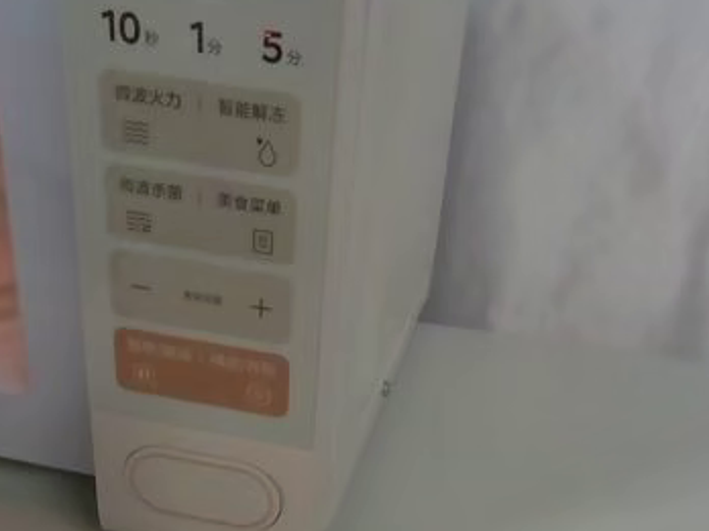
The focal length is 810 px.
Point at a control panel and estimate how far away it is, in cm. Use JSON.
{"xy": [206, 198], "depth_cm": 23.2}
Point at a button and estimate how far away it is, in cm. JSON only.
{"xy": [200, 487], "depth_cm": 27.9}
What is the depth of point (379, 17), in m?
0.228
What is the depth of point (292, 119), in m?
0.219
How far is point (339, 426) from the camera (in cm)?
28.5
